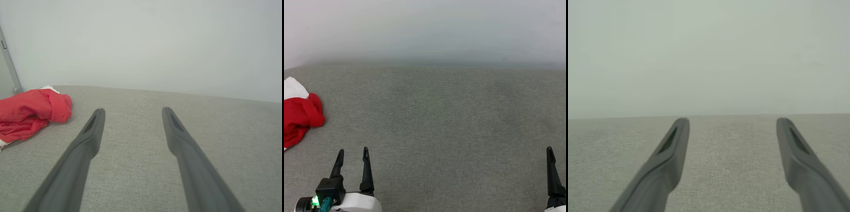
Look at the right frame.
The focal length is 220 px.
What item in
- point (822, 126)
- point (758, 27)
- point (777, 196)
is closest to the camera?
point (777, 196)

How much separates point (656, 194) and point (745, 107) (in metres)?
0.619

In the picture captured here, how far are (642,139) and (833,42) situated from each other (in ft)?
1.745

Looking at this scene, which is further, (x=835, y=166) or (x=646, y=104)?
(x=646, y=104)

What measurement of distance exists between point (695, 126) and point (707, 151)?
10.6cm

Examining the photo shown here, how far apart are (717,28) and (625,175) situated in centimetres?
44.4

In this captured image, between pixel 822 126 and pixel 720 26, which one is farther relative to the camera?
pixel 720 26

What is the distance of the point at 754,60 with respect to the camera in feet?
2.027

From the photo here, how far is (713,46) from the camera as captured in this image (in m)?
0.627

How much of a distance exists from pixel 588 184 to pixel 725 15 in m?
0.496

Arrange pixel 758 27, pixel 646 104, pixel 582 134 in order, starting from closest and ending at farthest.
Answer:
pixel 582 134 → pixel 758 27 → pixel 646 104

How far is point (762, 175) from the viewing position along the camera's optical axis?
0.961 ft

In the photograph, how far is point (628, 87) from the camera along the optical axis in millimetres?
742

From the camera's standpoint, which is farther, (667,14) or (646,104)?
(646,104)

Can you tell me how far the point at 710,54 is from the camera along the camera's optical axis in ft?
2.095

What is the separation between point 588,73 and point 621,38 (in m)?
0.180

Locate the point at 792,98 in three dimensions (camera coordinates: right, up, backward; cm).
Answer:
(25.1, 2.4, -63.5)

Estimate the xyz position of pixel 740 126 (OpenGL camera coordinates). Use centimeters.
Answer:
(6.4, -4.1, -43.5)

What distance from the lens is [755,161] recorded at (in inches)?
12.62

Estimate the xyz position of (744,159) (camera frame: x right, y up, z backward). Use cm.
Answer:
(5.5, -8.2, -33.0)

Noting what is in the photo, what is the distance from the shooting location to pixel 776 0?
1.795 ft

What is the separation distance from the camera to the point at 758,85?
2.107 ft

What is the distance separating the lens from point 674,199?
27.6cm
